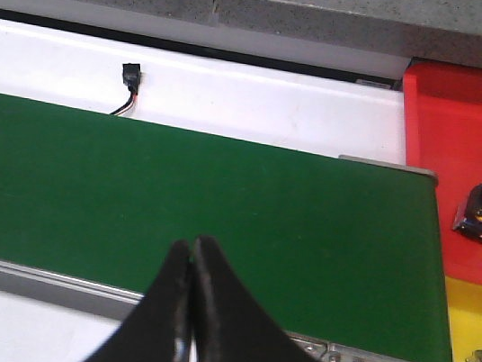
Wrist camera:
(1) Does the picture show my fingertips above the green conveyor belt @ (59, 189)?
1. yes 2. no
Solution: 2.
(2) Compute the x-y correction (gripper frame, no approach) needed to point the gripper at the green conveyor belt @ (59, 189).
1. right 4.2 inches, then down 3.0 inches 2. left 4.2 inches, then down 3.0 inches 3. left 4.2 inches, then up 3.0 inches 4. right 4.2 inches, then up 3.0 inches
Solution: 2.
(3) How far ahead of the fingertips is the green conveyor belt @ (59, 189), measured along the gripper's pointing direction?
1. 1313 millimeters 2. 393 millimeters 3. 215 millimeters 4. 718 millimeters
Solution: 3.
